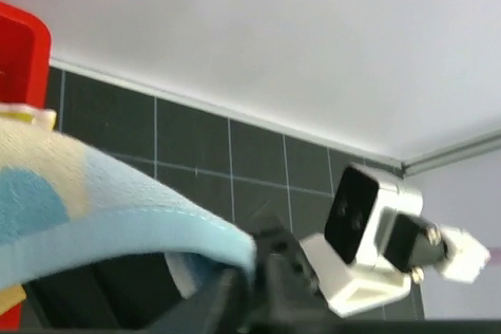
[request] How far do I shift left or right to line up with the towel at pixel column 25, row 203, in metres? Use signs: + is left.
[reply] 0.069
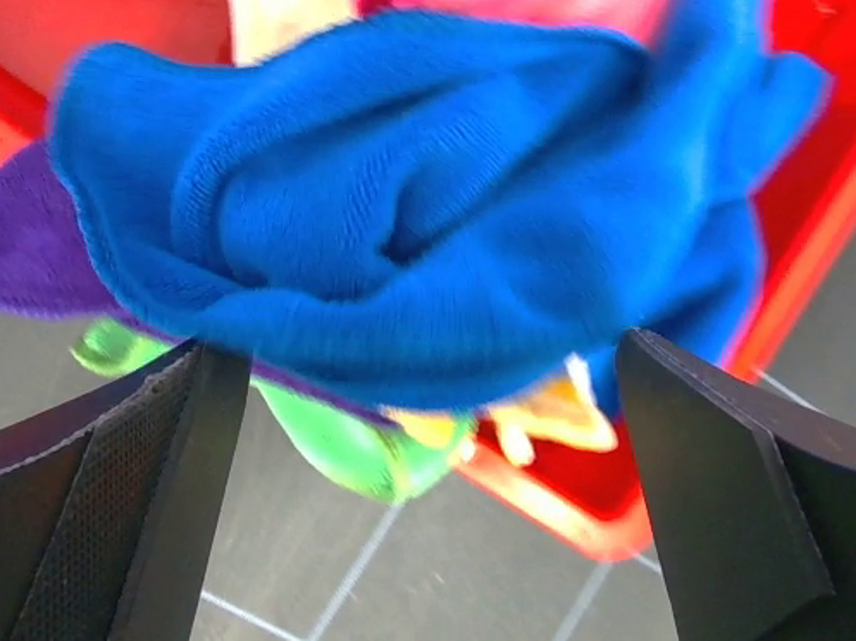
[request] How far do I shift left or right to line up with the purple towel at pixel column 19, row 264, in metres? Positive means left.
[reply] 0.122
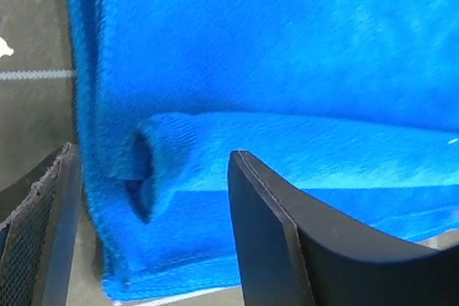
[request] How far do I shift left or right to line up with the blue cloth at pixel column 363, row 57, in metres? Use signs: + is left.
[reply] -0.111
